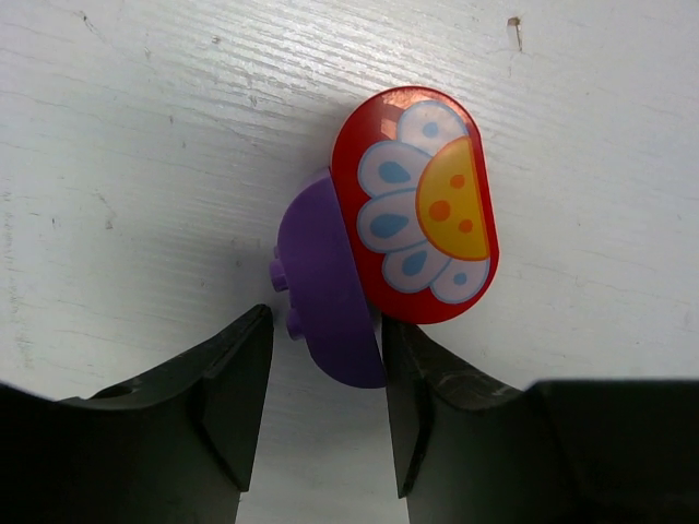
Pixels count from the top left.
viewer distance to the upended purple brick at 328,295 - 12.0 cm.
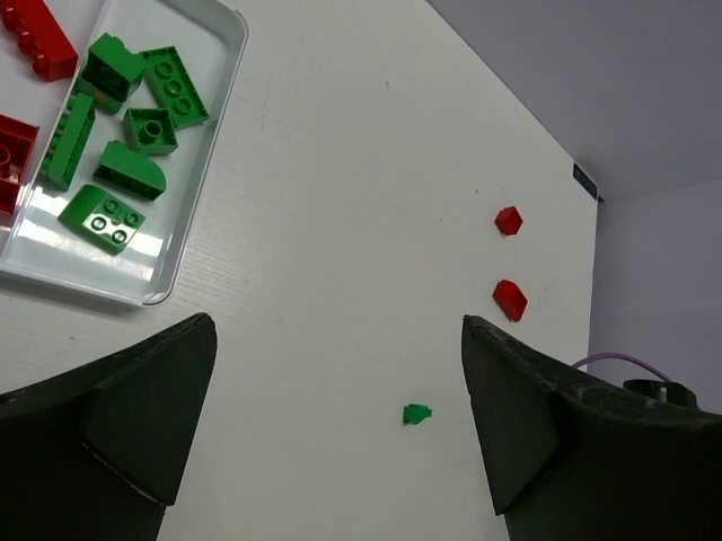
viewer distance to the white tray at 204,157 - 37.3 cm.
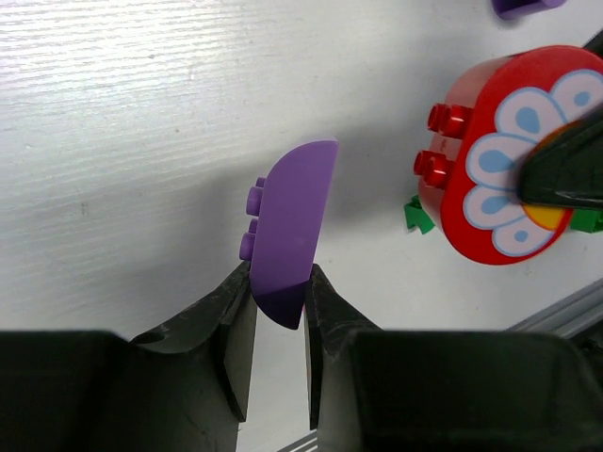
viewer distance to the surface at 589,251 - 38.6 cm.
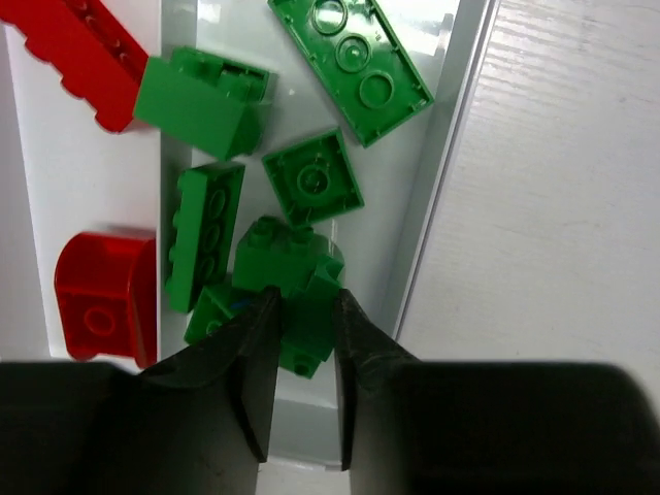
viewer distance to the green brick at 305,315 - 14.2 cm.
